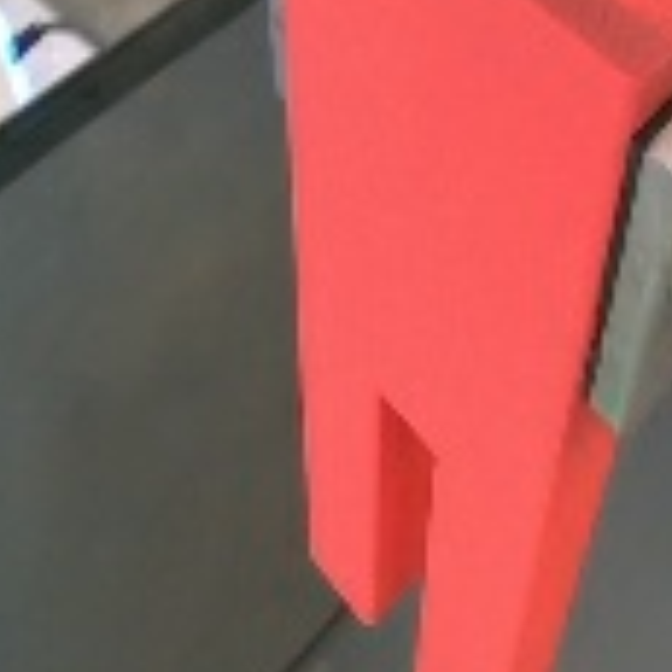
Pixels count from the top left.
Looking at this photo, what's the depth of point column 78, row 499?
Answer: 0.397 metres
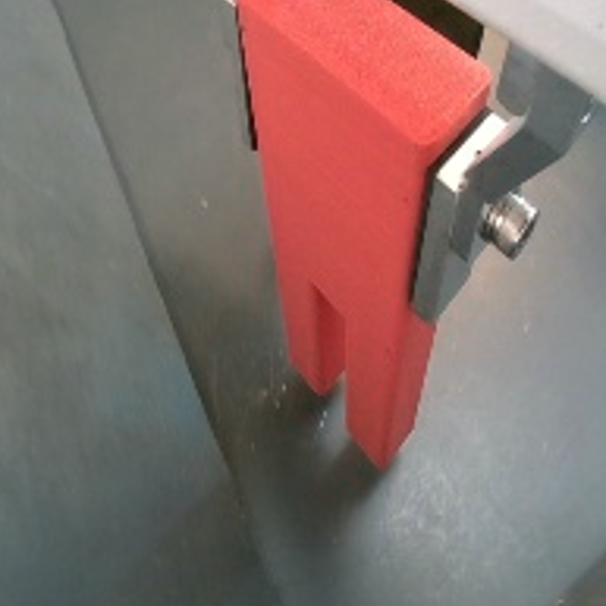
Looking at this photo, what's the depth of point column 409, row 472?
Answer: 0.241 metres
